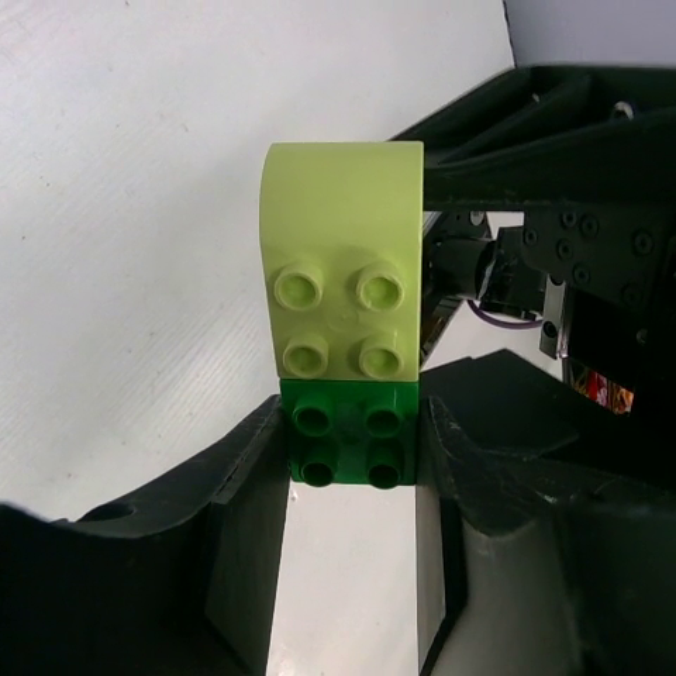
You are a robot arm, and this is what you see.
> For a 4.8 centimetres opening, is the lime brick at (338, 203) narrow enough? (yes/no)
yes
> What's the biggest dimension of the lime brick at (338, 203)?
It's about 4.9 centimetres long.
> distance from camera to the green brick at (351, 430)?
Roughly 12.9 centimetres.
